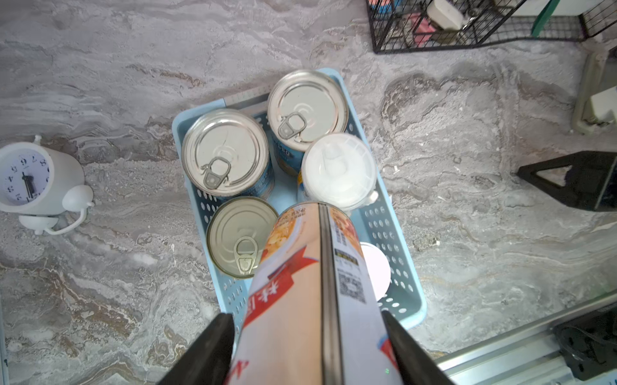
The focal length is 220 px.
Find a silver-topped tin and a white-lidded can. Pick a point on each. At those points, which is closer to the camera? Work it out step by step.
Silver-topped tin: pixel (226, 155), depth ≈ 20.5 cm
White-lidded can: pixel (337, 178), depth ≈ 17.5 cm
Depths: 17.5 < 20.5
Answer: white-lidded can
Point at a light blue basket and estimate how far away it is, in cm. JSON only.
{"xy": [376, 222], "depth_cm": 28.0}
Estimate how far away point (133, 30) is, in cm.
40.3
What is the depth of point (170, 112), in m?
0.375
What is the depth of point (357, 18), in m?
0.415
